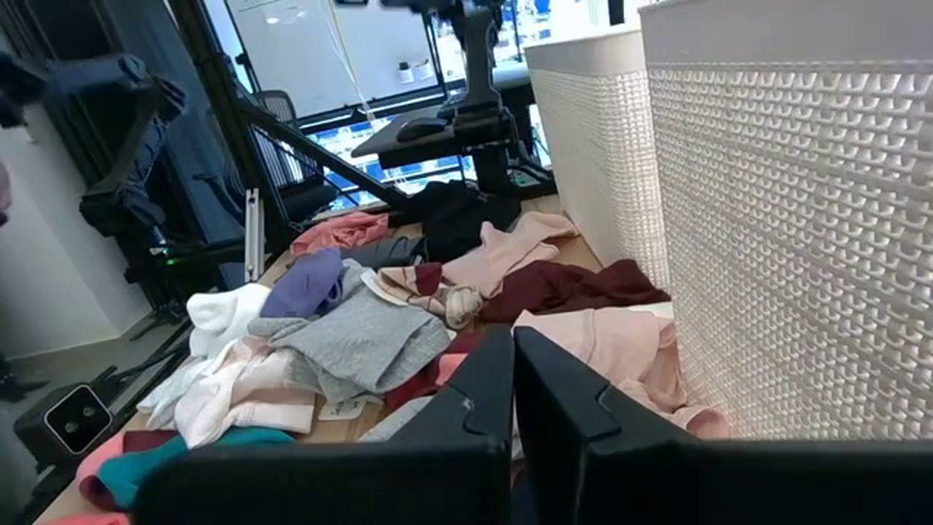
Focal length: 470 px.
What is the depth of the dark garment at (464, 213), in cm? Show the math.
True size ≈ 14.7 cm
Endpoints: (423, 226), (515, 198)
Size in the image = sqrt((515 - 423)^2 + (226 - 198)^2) = 96 px
Distance from the camera = focal length * true size / size in the image = 470 * 14.7 / 96 = 72.0 cm
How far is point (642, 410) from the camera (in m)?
0.067
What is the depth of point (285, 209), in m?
0.776
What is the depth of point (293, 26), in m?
3.280
